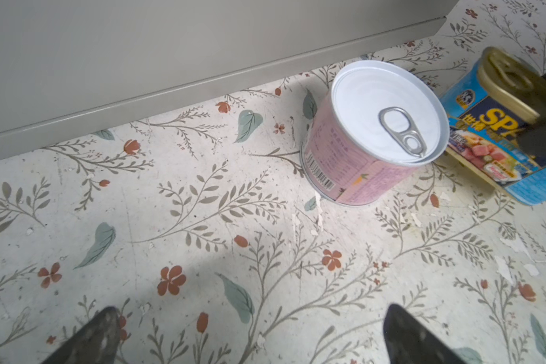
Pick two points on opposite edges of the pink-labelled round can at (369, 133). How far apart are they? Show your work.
Physical span ≈ 6.9 cm
Opposite edges: (333, 81), (401, 180)
Apparent span = √((401 − 333)² + (180 − 81)²) = 120 px
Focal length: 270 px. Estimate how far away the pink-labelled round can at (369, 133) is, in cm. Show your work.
Depth = focal length × physical span / apparent span = 270 × 6.9 / 120 = 15.5 cm
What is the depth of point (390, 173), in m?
0.155
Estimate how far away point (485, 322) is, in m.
0.176
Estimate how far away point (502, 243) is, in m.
0.204
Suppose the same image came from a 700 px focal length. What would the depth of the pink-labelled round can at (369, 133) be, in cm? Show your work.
Depth = focal length × physical span / apparent span = 700 × 6.9 / 120 = 40.2 cm
